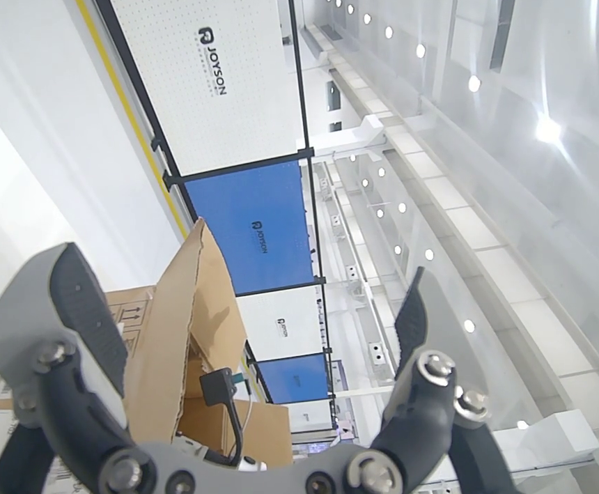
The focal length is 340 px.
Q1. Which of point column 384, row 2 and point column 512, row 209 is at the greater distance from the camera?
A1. point column 384, row 2

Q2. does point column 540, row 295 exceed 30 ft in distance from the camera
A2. no

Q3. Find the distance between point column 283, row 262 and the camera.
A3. 10.9 ft

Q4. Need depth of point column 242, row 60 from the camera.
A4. 6.9 ft

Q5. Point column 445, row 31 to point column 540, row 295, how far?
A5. 14.6 ft

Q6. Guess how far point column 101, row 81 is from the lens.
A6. 5.8 ft

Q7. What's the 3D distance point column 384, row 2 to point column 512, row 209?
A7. 16.2 ft

